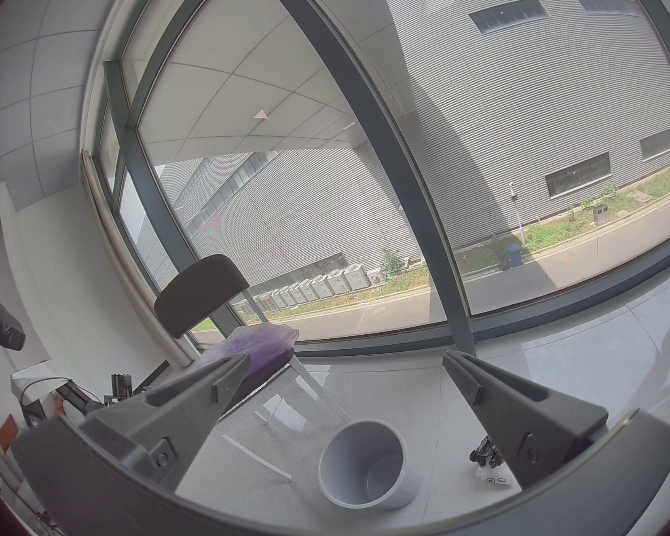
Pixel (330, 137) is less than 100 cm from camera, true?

Yes

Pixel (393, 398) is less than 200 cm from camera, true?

Yes

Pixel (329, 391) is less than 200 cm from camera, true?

Yes

